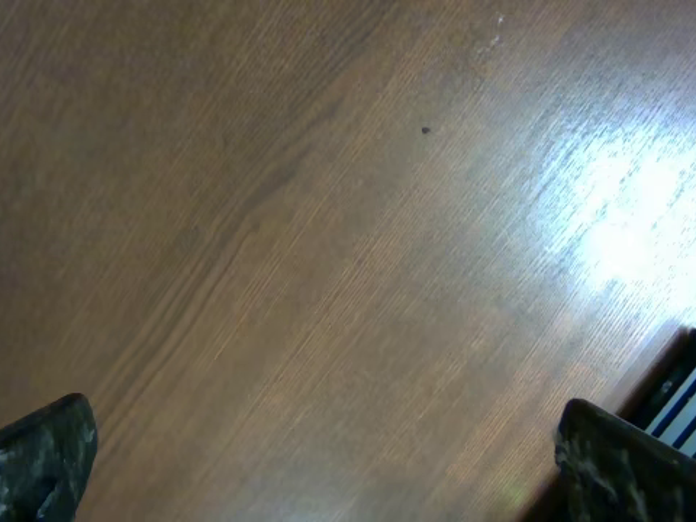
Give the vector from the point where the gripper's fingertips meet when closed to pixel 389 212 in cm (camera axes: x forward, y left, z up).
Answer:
(23.5, -3.3, 6.8)

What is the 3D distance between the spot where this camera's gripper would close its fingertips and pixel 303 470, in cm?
29.3

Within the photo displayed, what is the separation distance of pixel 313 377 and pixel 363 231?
0.372 ft

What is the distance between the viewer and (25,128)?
294 mm

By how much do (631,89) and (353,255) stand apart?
0.225 metres

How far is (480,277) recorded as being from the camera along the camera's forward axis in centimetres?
34.6

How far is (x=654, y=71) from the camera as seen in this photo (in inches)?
13.07

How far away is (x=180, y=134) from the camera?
306mm

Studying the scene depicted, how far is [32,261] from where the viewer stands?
1.015 ft

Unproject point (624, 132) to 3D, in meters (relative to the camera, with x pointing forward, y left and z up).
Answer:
(0.338, -0.194, 0.090)

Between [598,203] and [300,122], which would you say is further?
[598,203]

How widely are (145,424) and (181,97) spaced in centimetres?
23.3

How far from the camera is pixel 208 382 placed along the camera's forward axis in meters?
0.338

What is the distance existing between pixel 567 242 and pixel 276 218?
0.211 meters

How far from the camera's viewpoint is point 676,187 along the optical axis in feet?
1.147

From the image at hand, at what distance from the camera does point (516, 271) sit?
13.70 inches

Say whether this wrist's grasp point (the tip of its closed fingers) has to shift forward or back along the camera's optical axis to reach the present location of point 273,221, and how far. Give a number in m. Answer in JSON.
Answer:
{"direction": "forward", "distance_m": 0.227}

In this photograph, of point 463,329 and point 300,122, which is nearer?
point 300,122

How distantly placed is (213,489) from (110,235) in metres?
0.205

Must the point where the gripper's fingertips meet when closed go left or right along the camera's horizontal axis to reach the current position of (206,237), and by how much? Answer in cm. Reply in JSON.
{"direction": "left", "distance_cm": 9.2}

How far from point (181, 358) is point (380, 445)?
0.163 m

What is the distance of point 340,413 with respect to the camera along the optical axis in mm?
353

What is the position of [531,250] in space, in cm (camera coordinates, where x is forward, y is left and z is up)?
(34.6, -13.2, 0.8)

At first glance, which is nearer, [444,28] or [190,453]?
[444,28]

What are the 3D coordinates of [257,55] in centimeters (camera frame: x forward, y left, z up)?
(30.2, 5.9, 13.4)
